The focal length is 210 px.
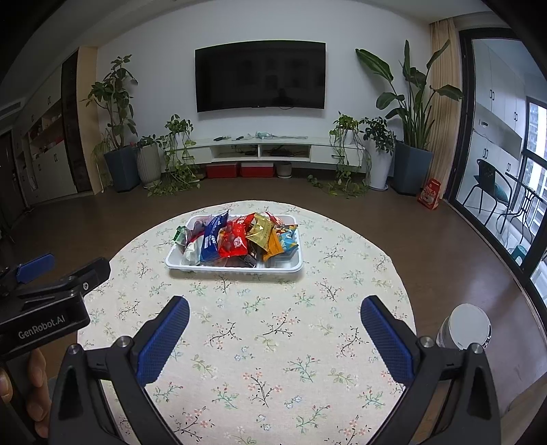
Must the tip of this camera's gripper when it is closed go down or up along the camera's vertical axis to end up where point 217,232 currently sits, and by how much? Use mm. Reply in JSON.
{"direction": "up", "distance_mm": 47}

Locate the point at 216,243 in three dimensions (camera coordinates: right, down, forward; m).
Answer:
(-0.116, 0.012, 0.412)

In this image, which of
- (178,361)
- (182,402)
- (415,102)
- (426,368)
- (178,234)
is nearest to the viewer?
(426,368)

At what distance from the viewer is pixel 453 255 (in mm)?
1208

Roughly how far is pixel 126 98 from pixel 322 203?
2490mm

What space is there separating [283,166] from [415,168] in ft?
4.664

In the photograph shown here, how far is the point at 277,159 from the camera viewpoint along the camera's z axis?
77.96 inches

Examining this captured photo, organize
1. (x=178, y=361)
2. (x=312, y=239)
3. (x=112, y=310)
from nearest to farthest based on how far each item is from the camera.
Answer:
(x=178, y=361), (x=112, y=310), (x=312, y=239)

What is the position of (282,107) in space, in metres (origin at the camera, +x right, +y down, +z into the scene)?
(0.084, -1.350, 1.883)

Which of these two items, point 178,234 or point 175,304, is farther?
point 178,234

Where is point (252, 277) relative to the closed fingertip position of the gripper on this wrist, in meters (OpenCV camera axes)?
(-0.045, 0.041, 0.274)

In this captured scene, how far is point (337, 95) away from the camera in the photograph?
5.706 ft

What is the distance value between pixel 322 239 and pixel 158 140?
7.231 ft

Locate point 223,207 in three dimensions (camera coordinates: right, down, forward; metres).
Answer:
(-0.157, -0.093, 0.635)

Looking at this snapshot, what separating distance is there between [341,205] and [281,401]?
1.684m

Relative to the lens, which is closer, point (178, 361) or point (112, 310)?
point (178, 361)

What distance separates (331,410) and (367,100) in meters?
2.451

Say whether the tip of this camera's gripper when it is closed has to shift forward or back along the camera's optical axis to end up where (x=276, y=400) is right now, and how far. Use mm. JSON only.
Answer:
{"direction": "forward", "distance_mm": 85}

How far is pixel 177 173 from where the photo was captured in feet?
6.436

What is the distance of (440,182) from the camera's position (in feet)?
5.769

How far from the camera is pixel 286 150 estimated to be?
2093 millimetres

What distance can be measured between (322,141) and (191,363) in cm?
205.7

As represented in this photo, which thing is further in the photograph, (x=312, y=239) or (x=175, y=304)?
(x=312, y=239)

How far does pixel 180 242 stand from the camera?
1.407ft

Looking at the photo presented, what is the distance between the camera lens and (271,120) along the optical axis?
77.77 inches

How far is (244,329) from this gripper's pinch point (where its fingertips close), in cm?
21.5

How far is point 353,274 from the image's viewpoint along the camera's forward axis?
15.99 inches
